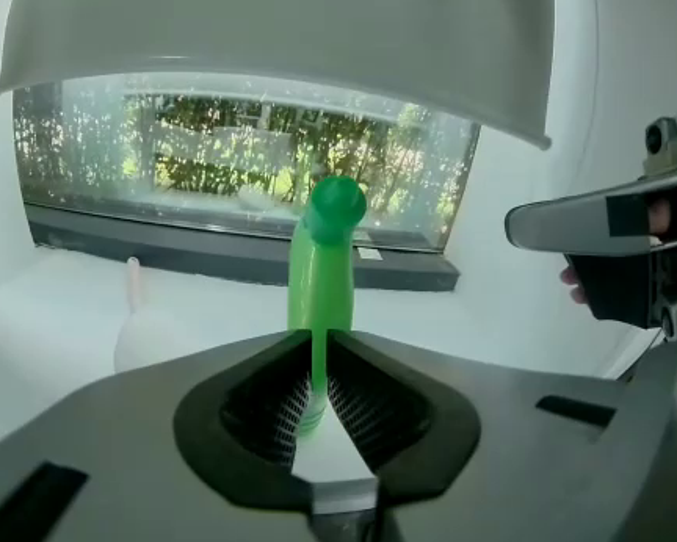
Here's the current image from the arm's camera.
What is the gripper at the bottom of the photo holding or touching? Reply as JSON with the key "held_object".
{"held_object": "green bottle-like object"}
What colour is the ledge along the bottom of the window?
The ledge is dark grey.
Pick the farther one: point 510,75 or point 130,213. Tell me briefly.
Point 130,213 is farther.
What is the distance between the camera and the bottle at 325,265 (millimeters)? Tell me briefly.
Around 113 millimetres.
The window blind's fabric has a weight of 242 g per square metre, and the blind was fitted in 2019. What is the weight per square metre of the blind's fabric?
The blind's fabric weighs 242 g per square metre.
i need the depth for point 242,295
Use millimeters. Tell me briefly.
Looks like 366 millimetres.
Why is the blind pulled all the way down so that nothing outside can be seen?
The blind isn't all the way down; plants can be seen through the window below it.
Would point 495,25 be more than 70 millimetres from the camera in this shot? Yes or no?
Yes.
